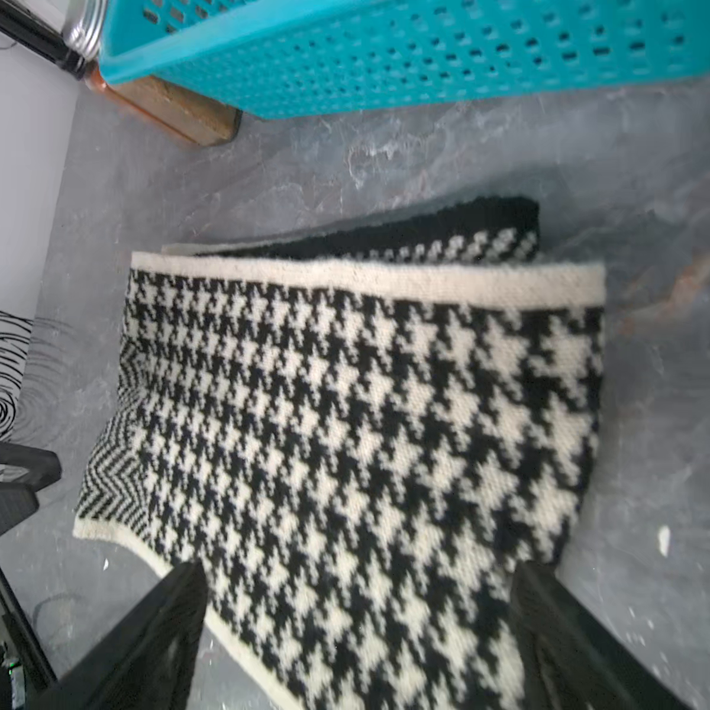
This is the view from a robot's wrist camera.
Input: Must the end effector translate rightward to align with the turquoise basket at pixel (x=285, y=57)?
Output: No
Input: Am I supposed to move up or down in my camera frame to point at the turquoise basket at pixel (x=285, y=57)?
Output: Up
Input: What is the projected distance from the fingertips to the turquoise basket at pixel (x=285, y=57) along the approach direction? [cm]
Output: About 16.3 cm
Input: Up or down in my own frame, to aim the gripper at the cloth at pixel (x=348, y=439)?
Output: Down
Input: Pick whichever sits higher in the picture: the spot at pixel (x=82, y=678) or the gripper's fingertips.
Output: The gripper's fingertips
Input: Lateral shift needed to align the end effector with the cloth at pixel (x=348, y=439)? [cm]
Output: 0.7 cm left
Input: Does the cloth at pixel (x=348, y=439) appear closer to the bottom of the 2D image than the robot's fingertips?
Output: No
